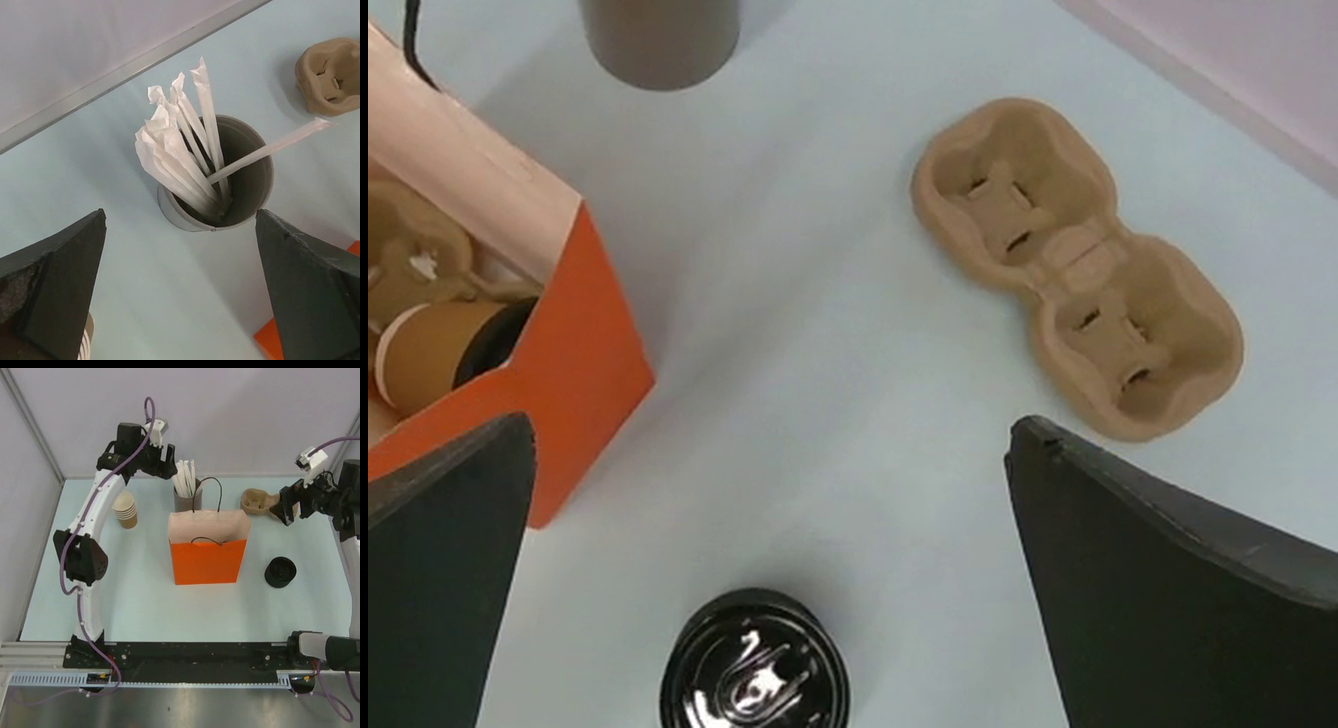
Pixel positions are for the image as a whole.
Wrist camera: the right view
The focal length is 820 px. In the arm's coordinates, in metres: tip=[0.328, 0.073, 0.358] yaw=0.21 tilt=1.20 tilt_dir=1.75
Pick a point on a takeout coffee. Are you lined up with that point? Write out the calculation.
Takeout coffee: pixel (431, 366)
Spot straight below the gripper: (734, 546)
Gap right in the image ≈ -0.144 m
Gap up in the image ≈ 0.075 m
Image right, in the arm's axes = (cos(yaw), sin(yaw)) = (cos(0.21), sin(0.21)) = (0.978, 0.208)
Image up, in the arm's axes = (-sin(yaw), cos(yaw)) = (-0.208, 0.978)
Move = gap right · image right + gap up · image up = -0.144 · (0.978, 0.208) + 0.075 · (-0.208, 0.978) = (-0.156, 0.043) m
New position = tip + move = (0.328, 0.073) + (-0.156, 0.043) = (0.172, 0.116) m
Length of the move = √((-0.156)² + 0.043²) = 0.162 m
Lined up (within 0.02 m)? 0.162 ≥ 0.02, so no
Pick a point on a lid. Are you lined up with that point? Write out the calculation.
Lid: pixel (755, 693)
Spot straight below the gripper: (734, 546)
Gap right in the image ≈ 0.010 m
Gap up in the image ≈ -0.073 m
Image right, in the arm's axes = (cos(yaw), sin(yaw)) = (cos(0.21), sin(0.21)) = (0.978, 0.208)
Image up, in the arm's axes = (-sin(yaw), cos(yaw)) = (-0.208, 0.978)
Move = gap right · image right + gap up · image up = 0.010 · (0.978, 0.208) + (-0.073) · (-0.208, 0.978) = (0.025, -0.069) m
New position = tip + move = (0.328, 0.073) + (0.025, -0.069) = (0.353, 0.004) m
Length of the move = √(0.025² + (-0.069)²) = 0.073 m
Lined up (within 0.02 m)? 0.073 ≥ 0.02, so no
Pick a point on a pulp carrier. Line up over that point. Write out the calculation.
Pulp carrier: pixel (1077, 296)
Spot straight below the gripper: (734, 546)
Gap right in the image ≈ 0.192 m
Gap up in the image ≈ 0.134 m
Image right, in the arm's axes = (cos(yaw), sin(yaw)) = (cos(0.21), sin(0.21)) = (0.978, 0.208)
Image up, in the arm's axes = (-sin(yaw), cos(yaw)) = (-0.208, 0.978)
Move = gap right · image right + gap up · image up = 0.192 · (0.978, 0.208) + 0.134 · (-0.208, 0.978) = (0.160, 0.171) m
New position = tip + move = (0.328, 0.073) + (0.160, 0.171) = (0.488, 0.244) m
Length of the move = √(0.160² + 0.171²) = 0.234 m
Lined up to begin with (within 0.02 m)? 0.234 ≥ 0.02, so no
